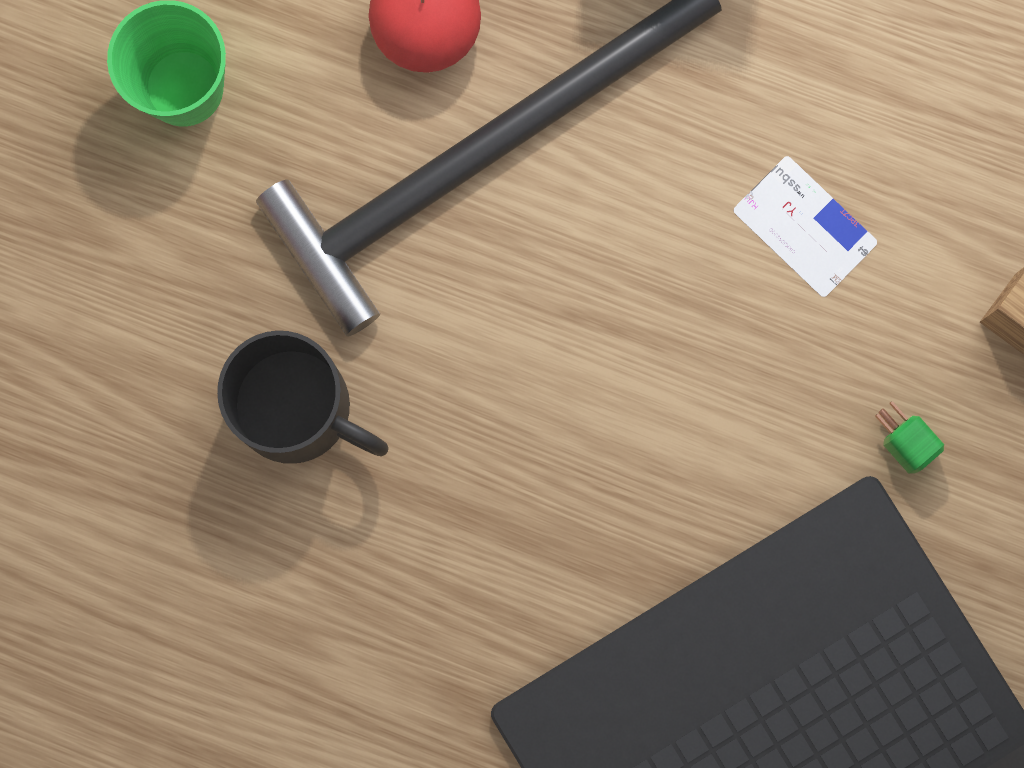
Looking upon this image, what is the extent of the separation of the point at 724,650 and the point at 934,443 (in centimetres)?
19.3

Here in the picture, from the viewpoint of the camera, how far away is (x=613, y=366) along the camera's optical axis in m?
1.52

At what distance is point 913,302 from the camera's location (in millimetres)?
1525

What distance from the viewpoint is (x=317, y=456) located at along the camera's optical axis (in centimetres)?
151.0

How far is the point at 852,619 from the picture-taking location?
4.880 ft

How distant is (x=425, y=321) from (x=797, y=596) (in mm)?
308

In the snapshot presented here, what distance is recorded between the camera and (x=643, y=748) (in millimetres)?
1478

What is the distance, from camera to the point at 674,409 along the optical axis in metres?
1.52

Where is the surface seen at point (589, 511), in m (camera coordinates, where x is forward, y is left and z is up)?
(1.508, -0.052, -0.085)

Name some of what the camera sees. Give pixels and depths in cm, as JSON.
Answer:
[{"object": "hammer", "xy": [459, 163], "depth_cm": 151.1}, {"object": "mug", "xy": [288, 399], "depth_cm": 151.4}]

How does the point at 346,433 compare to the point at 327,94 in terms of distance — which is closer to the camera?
the point at 346,433

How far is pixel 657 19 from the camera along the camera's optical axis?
152.3cm

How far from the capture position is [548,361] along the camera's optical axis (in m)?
1.52

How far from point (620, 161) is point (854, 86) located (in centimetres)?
16.8

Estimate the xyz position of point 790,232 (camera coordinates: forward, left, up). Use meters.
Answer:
(1.530, -0.188, 0.102)

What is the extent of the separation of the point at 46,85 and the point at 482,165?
0.998 feet
